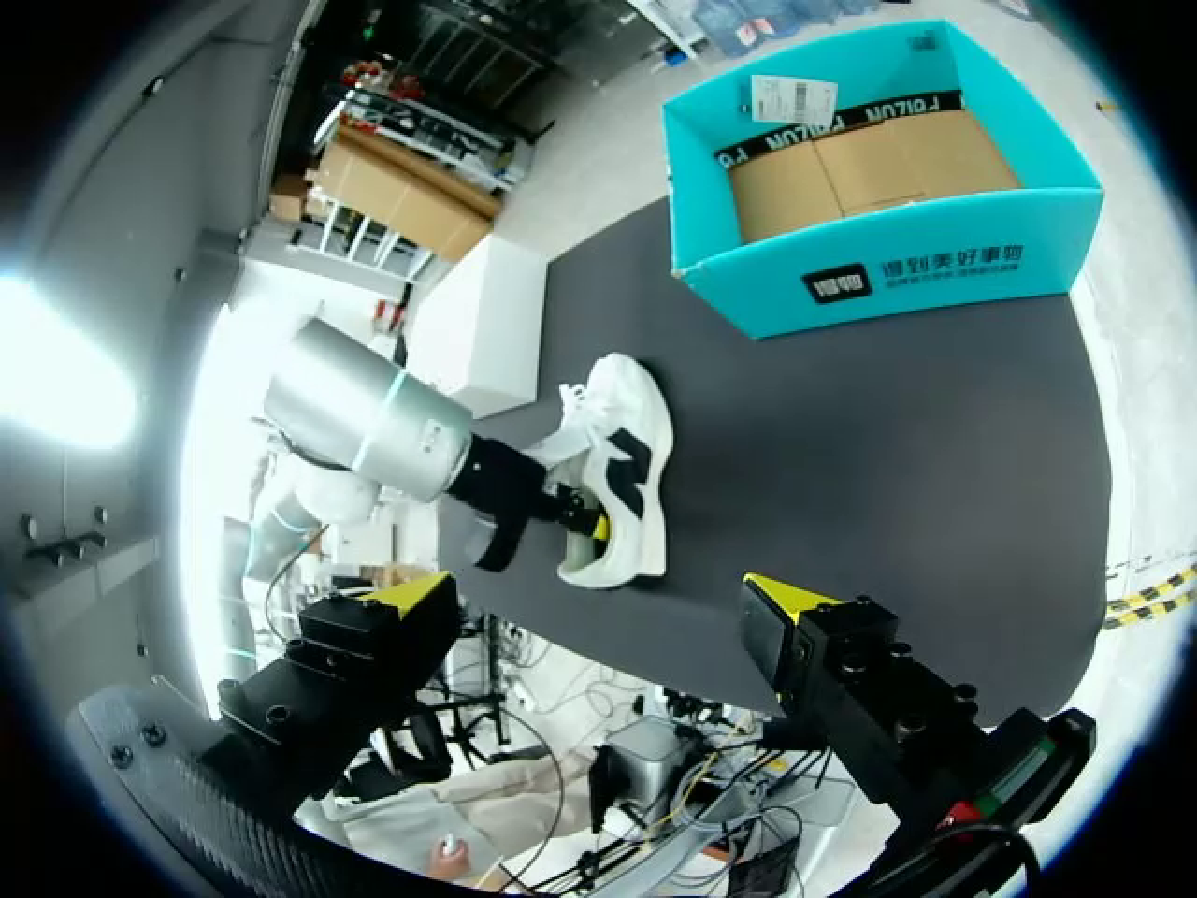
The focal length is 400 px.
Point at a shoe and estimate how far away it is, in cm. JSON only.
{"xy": [608, 449], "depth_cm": 43.6}
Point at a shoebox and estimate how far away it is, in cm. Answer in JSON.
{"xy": [870, 173], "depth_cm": 30.5}
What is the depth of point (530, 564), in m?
0.64
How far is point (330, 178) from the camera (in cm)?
230.1
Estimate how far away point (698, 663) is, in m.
0.39
